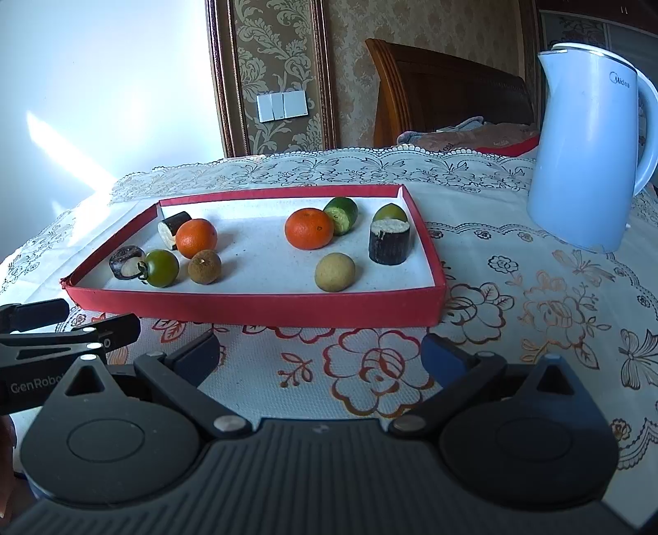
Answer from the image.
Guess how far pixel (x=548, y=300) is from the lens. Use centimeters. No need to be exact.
19
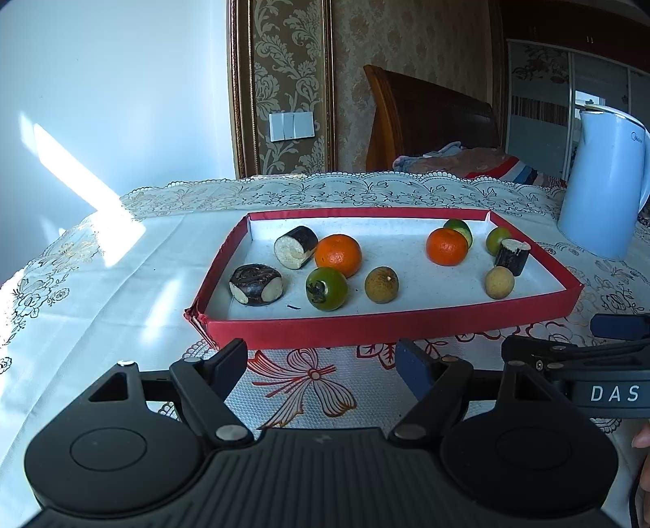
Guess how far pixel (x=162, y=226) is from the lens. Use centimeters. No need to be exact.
41
